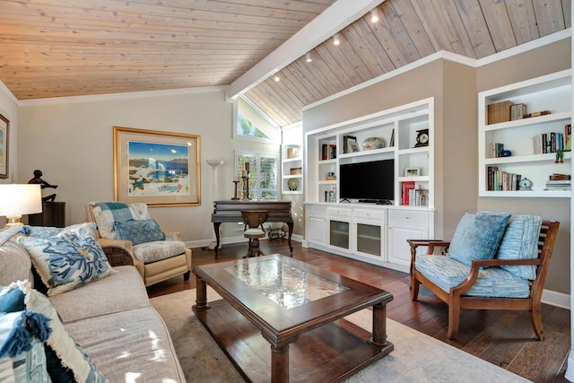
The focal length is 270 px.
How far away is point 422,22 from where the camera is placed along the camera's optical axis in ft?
9.72

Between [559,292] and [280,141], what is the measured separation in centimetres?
509

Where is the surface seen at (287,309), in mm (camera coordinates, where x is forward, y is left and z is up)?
(1547, -3, -670)

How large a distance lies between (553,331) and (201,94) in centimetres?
561

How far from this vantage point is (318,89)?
15.2 ft

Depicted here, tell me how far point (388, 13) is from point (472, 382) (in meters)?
3.38

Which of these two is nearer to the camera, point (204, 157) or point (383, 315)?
point (383, 315)

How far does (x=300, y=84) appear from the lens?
4.77 metres

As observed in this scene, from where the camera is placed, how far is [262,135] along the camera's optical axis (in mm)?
6141

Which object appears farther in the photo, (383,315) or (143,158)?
(143,158)

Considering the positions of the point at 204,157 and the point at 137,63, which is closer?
the point at 137,63

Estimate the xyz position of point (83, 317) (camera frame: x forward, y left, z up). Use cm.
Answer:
(151, 112, -69)

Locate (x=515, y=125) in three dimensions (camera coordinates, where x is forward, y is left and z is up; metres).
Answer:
(2.94, -2.45, 0.71)

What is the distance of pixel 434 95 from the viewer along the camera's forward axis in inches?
128

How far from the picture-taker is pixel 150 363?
1.09 m

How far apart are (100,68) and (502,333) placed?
4.86m

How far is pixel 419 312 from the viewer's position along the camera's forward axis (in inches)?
96.5

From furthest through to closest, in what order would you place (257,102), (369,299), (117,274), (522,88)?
(257,102), (522,88), (117,274), (369,299)

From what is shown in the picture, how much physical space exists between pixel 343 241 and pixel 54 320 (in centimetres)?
405

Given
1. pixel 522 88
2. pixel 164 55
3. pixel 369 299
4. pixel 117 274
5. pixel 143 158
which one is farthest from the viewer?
pixel 143 158

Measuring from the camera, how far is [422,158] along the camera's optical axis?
377 cm

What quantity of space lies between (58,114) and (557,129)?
245 inches

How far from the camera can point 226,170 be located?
5.53 meters
